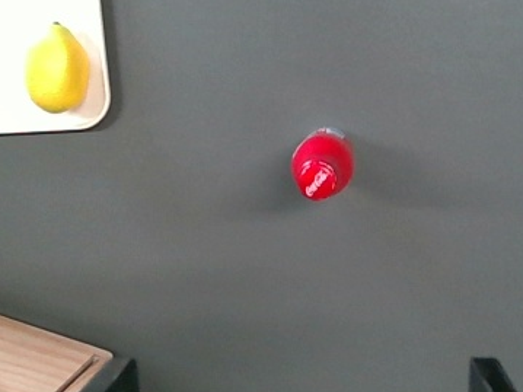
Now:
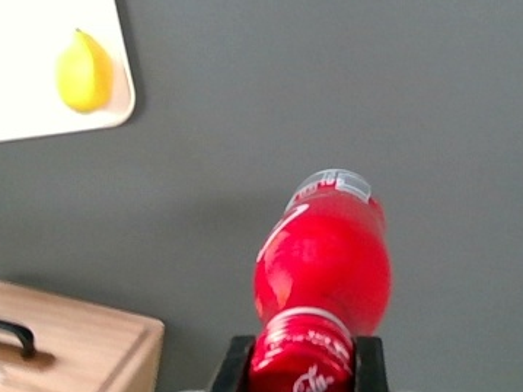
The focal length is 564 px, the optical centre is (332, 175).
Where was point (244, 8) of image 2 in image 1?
[234, 16]
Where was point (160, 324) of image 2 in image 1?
[109, 355]
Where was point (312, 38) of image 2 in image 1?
[303, 54]
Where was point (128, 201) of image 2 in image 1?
[89, 214]
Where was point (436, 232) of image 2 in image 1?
[420, 273]
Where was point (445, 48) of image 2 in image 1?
[441, 76]
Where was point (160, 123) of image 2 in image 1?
[134, 130]
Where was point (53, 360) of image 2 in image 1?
out of view
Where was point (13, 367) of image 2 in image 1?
out of view
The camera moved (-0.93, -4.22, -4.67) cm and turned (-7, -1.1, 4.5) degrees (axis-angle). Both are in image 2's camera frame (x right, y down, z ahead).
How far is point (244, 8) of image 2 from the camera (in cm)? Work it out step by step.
Same point in image 1: (234, 16)
Lens distortion: small
Corrected for the turn = (234, 16) rotated by (7, 1.1, -4.5) degrees = (226, -52)
Disparity in y = -52 − 8 = -60 px
Pixels from centre = -52 − 175 = -227 px
Depth = (focal length × move down − pixels from centre × move ahead) ÷ disparity = (564 × (-4.22) − (-227) × (-4.67)) ÷ (-60) = (-2380.08 − 1060.09) ÷ (-60) = -3440.17 ÷ (-60) = 57.3 cm
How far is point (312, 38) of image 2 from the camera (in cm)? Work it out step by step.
Same point in image 1: (303, 54)
Lens distortion: small
Corrected for the turn = (303, 54) rotated by (7, 1.1, -4.5) degrees = (301, -18)
Disparity in y = -18 − 38 = -56 px
Pixels from centre = -18 − 175 = -193 px
Depth = (focal length × move down − pixels from centre × move ahead) ÷ disparity = (564 × (-4.22) − (-193) × (-4.67)) ÷ (-56) = (-2380.08 − 901.31) ÷ (-56) = -3281.39 ÷ (-56) = 58.6 cm
